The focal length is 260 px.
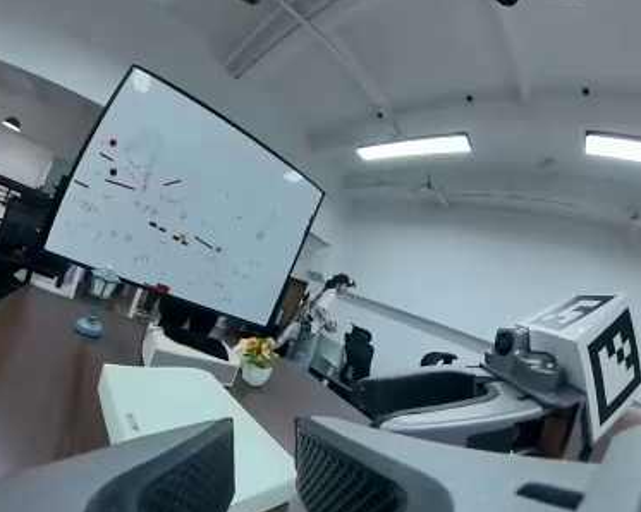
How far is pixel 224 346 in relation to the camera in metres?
0.689

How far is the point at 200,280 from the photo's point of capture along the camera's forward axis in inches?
44.62

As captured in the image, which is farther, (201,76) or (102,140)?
(201,76)

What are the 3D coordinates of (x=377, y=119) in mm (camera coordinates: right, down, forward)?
(735, -1679, 3128)

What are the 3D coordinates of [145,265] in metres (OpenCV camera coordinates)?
(-0.751, 0.023, 0.954)

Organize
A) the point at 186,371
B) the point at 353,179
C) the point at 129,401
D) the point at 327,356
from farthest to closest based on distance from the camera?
the point at 353,179 > the point at 327,356 > the point at 186,371 > the point at 129,401

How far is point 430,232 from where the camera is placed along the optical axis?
11.898 feet

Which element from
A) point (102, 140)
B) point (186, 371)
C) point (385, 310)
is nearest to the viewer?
point (186, 371)

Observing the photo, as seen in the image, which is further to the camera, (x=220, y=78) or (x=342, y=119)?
(x=342, y=119)

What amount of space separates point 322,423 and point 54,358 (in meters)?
0.566

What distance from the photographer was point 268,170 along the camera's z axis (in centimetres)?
131.9

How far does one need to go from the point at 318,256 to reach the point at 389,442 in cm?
469.4

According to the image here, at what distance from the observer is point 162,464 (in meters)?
0.045

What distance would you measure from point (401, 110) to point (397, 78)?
0.440 m

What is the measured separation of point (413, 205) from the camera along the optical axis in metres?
3.956

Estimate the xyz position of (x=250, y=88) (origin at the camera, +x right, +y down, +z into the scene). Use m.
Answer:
(-0.838, -2.277, 3.140)

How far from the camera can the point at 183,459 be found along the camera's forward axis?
52mm

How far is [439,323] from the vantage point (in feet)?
10.215

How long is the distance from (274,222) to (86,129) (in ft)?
9.612

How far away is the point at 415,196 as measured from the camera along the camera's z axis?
3.846m

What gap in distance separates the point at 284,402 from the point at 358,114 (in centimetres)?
339.7

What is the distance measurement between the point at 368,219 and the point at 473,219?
1.608 m

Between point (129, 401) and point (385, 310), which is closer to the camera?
point (129, 401)
